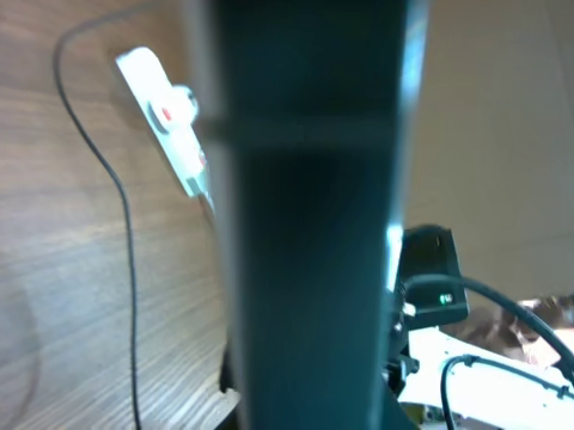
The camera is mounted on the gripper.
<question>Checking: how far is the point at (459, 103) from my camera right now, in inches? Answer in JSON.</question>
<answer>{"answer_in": 33.9}</answer>
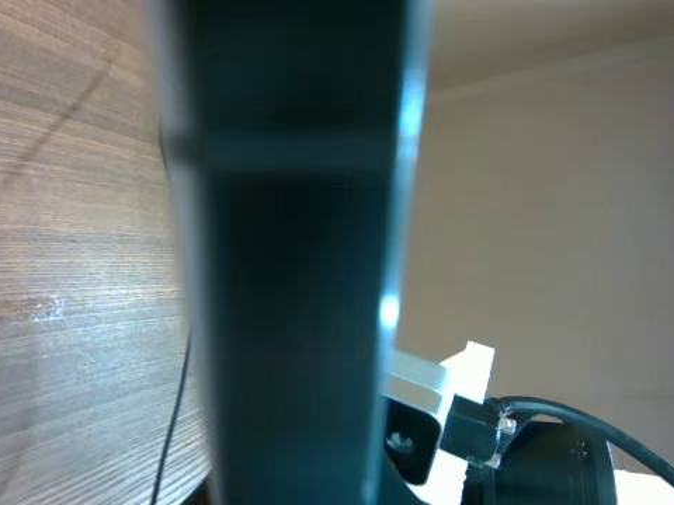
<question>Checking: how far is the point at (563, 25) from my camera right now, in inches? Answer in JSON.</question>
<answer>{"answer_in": 31.4}</answer>
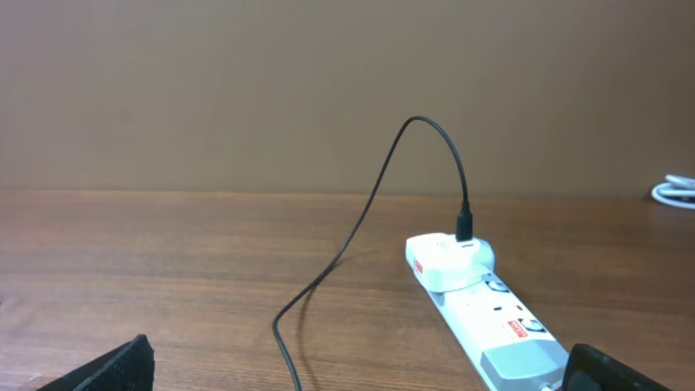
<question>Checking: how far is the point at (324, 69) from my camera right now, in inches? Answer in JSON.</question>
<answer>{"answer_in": 22.6}</answer>
